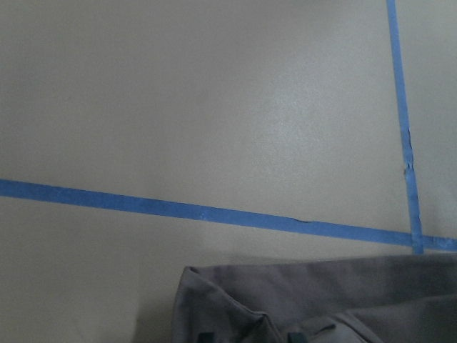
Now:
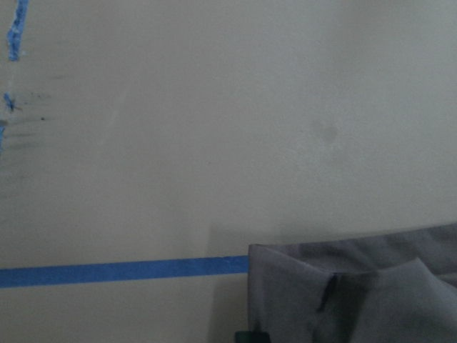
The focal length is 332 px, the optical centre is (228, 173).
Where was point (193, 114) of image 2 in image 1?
[68, 50]
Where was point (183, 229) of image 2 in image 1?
[23, 155]
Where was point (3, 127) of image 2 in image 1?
out of view
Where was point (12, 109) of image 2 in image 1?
out of view
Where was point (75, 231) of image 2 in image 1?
out of view
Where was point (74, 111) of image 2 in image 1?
out of view
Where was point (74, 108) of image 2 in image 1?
out of view
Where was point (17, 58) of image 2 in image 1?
out of view
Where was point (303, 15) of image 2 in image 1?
out of view
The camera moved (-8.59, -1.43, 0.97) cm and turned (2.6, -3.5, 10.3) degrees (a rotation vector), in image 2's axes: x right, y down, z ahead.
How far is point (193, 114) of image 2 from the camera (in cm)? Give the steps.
Match in image 1: (68, 50)
Lens distortion: small
With the camera's turn undone = (68, 50) rotated by (-2.6, 3.5, -10.3) degrees = (77, 97)
Shift in x = 77 - 193 = -116 px
Pixels from centre = 77 - 228 = -151 px
Depth = (focal length * move right - pixels from centre * move ahead) / shift = (332 * (-8.59) - (-151) * 0.97) / (-116) = (-2851.88 - (-146.47)) / (-116) = -2705.41 / (-116) = 23.3 cm
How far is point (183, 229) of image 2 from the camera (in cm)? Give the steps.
Match in image 1: (23, 155)
Lens distortion: small
With the camera's turn undone = (23, 155) rotated by (-2.6, 3.5, -10.3) degrees = (51, 204)
Shift in x = 51 - 183 = -132 px
Pixels from centre = 51 - 228 = -177 px
Depth = (focal length * move right - pixels from centre * move ahead) / shift = (332 * (-8.59) - (-177) * 0.97) / (-132) = (-2851.88 - (-171.69)) / (-132) = -2680.19 / (-132) = 20.3 cm
